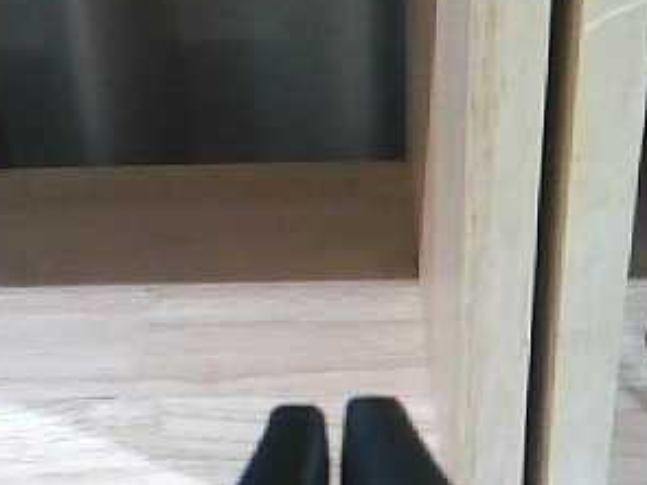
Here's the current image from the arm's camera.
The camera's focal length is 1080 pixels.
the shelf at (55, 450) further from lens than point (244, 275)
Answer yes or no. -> no
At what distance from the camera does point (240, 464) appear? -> I'd say 36.6 centimetres.
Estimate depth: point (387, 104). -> Depth: 64.3 centimetres.
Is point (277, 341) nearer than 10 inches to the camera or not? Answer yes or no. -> no
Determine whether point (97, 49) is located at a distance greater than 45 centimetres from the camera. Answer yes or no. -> yes
